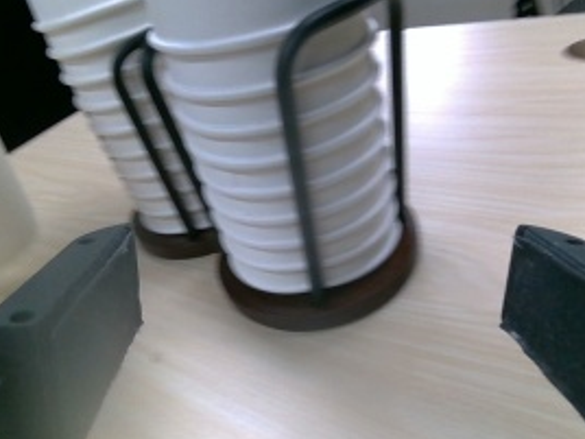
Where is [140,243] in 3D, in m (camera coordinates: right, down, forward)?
(-0.099, 0.016, 0.307)

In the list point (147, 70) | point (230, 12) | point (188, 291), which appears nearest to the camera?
point (230, 12)

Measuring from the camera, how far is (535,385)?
174 millimetres

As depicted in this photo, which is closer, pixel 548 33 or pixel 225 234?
pixel 225 234

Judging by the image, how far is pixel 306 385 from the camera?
0.648ft

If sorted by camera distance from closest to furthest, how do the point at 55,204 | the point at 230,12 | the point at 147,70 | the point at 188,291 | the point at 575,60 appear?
the point at 230,12 < the point at 147,70 < the point at 188,291 < the point at 575,60 < the point at 55,204

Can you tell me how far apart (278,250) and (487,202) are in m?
0.13

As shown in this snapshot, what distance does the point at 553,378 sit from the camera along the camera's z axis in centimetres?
8.8

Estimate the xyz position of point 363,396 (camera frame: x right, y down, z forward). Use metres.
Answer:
(0.028, 0.070, 0.187)

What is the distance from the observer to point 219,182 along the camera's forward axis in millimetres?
196

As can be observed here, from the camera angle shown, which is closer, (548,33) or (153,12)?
(153,12)

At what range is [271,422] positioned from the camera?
187 millimetres

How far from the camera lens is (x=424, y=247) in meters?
0.24

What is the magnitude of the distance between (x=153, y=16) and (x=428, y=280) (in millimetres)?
164

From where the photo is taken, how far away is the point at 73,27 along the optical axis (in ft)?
0.71

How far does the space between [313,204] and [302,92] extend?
0.148 feet

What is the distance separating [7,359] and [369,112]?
0.504 ft

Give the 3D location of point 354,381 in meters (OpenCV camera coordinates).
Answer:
(0.025, 0.066, 0.193)

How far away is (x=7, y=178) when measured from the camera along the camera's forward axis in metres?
0.25

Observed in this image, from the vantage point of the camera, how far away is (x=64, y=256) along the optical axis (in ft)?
0.28

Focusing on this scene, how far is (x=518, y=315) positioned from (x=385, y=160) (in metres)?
0.12

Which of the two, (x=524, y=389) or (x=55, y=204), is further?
(x=55, y=204)

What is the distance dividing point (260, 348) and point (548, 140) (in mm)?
214
